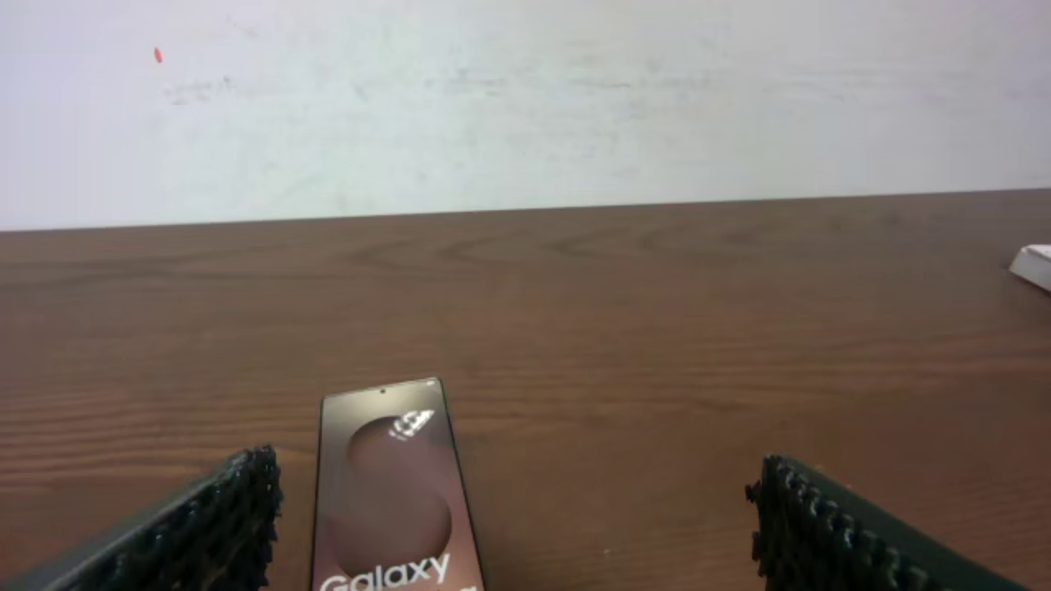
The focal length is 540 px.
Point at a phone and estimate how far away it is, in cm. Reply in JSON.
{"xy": [391, 514], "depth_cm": 27.1}
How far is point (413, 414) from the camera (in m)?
0.33
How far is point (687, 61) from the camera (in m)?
0.58
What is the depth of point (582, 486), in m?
0.30
